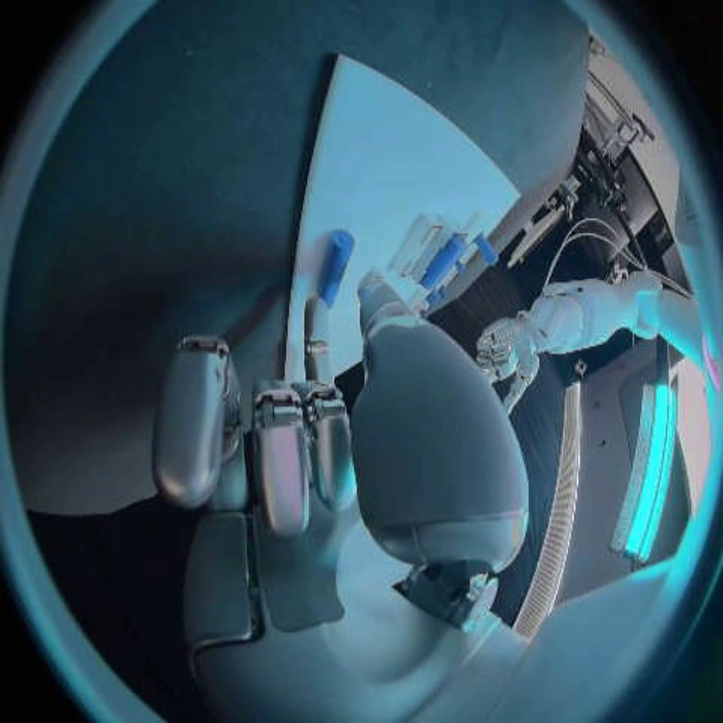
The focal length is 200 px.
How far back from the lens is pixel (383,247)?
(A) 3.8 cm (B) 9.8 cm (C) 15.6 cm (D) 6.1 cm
C

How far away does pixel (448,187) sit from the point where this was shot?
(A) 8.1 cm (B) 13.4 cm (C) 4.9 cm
B

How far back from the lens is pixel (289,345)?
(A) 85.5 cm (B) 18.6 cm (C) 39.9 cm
B

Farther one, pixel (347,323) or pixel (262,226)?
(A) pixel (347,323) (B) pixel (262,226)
A

